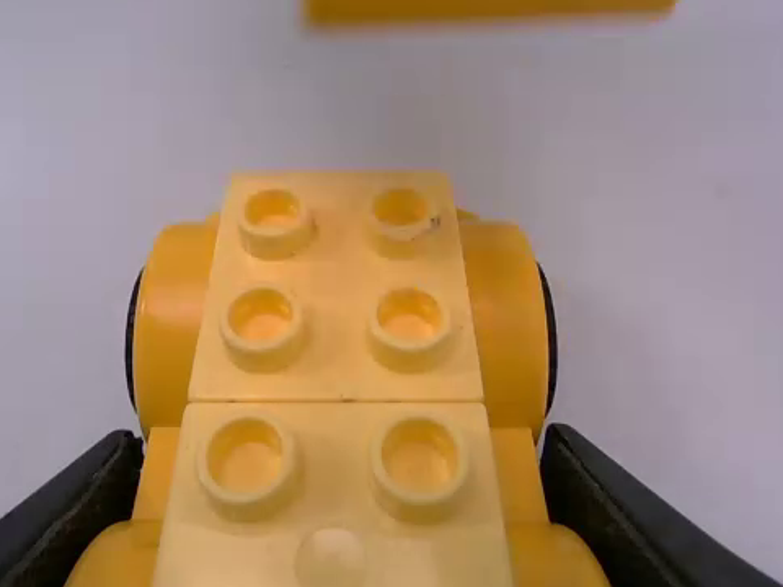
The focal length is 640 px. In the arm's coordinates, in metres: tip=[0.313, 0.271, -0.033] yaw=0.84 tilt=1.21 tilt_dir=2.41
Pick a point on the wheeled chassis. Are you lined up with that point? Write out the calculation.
Wheeled chassis: at (338, 364)
Where the gripper would land if lowered straight down: (342, 466)
Error right in the picture ≈ -0.001 m
Error up in the picture ≈ -0.002 m
Picture right, in the arm's axes = (cos(yaw), sin(yaw)) = (cos(0.84), sin(0.84)) = (0.667, 0.745)
Picture up, in the arm's axes = (-sin(yaw), cos(yaw)) = (-0.745, 0.667)
Move = error right × picture right + error up × picture up = -0.001 × (0.667, 0.745) + (-0.002) × (-0.745, 0.667) = (0.001, -0.002) m
New position = tip + move = (0.313, 0.271) + (0.001, -0.002) = (0.314, 0.269) m
Length of the move = √(0.001² + (-0.002)²) = 0.002 m
Lined up (within 0.02 m)? 0.002 < 0.02, so yes
